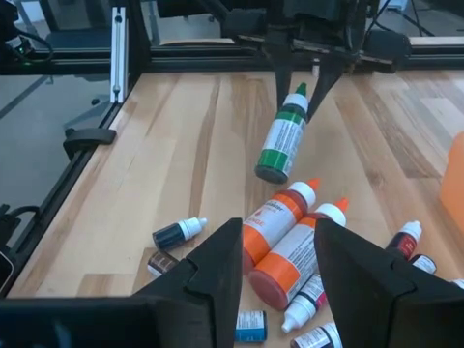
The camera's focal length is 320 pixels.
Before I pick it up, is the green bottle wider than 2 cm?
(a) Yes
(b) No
(a) Yes
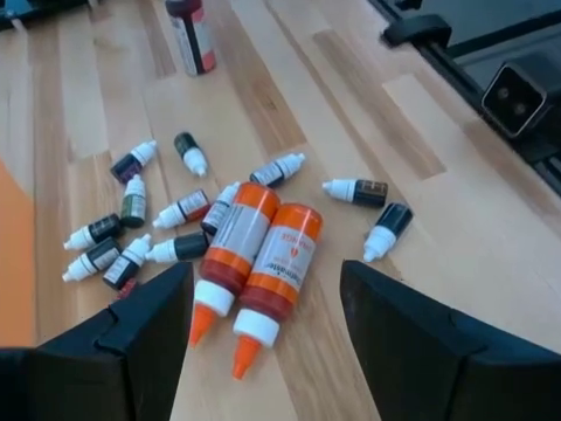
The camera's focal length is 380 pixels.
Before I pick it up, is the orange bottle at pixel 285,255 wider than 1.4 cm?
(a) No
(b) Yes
(b) Yes
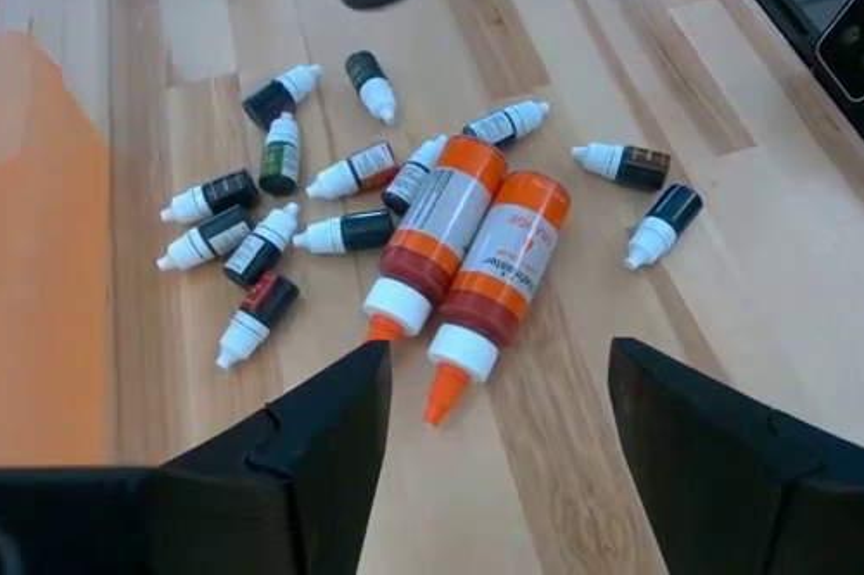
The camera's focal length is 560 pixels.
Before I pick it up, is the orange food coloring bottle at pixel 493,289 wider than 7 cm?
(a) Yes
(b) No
(b) No
